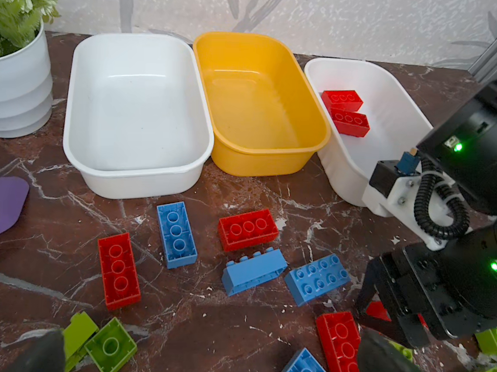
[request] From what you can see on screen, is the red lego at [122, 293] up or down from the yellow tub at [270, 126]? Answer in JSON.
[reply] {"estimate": "down"}
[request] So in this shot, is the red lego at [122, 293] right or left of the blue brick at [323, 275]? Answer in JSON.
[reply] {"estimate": "left"}
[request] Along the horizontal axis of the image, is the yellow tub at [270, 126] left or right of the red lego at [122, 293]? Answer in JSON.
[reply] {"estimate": "right"}
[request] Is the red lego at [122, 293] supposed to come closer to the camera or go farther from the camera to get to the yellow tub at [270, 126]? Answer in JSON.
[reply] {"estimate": "farther"}
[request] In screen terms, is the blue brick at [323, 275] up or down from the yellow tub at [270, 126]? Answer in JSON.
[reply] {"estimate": "down"}
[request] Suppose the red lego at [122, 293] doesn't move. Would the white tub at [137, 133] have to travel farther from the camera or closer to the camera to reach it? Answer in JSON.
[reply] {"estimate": "closer"}
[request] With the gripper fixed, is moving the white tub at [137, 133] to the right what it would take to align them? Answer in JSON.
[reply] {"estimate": true}
